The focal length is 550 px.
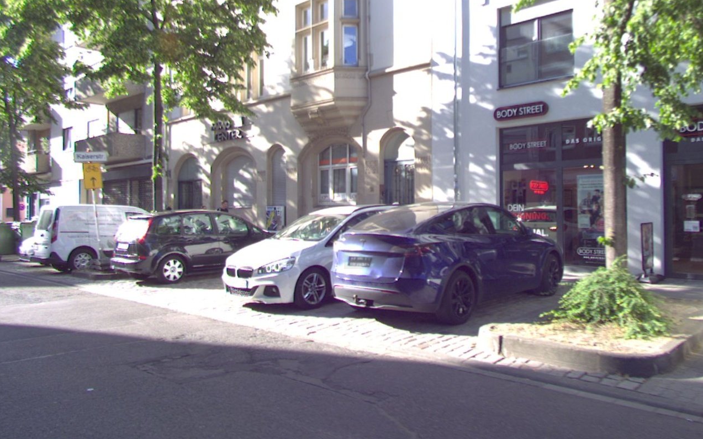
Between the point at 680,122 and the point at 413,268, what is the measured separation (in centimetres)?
385

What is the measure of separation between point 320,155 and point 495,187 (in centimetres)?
700

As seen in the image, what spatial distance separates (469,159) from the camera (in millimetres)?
13841

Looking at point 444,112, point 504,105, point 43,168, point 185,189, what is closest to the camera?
point 504,105

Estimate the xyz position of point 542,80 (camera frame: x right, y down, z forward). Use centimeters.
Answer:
(448, -317, 1258)

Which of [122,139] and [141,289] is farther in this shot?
[122,139]

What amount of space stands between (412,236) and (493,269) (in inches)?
61.5

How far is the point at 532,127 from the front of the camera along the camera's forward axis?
1269cm

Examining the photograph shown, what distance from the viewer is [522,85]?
511 inches

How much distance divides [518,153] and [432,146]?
97.3 inches

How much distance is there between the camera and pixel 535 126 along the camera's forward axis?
12.7 metres

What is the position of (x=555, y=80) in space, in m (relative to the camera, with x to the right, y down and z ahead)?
(4.67, -3.08, 12.24)

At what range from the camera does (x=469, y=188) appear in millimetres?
13827

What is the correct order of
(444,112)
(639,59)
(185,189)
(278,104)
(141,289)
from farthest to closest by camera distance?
(185,189), (278,104), (444,112), (141,289), (639,59)

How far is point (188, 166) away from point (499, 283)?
61.6 ft

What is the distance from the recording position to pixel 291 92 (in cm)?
1761

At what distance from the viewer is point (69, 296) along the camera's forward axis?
37.2 feet

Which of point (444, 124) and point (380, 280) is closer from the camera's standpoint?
point (380, 280)

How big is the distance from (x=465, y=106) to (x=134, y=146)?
1776 cm

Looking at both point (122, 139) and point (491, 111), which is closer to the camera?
point (491, 111)

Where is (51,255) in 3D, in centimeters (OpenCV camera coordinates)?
(-759, 89, 1456)

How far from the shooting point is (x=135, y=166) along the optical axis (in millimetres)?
26674

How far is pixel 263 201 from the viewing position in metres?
19.9
